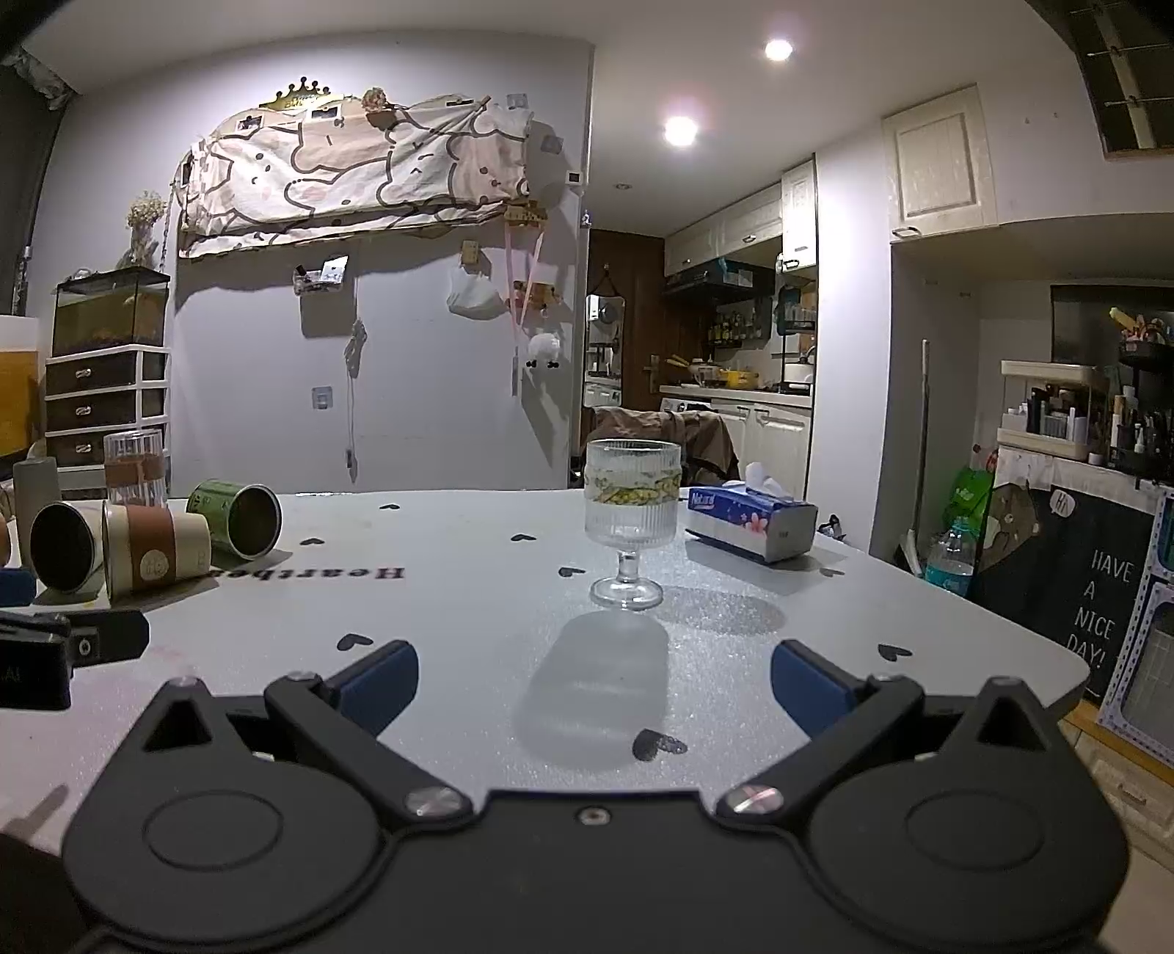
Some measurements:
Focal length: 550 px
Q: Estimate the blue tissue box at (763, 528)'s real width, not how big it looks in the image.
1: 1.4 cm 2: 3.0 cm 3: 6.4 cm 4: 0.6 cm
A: 3
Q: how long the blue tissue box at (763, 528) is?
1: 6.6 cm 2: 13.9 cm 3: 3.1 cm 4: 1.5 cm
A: 2
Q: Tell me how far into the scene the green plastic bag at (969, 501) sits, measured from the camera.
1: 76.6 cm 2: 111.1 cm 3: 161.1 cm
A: 3
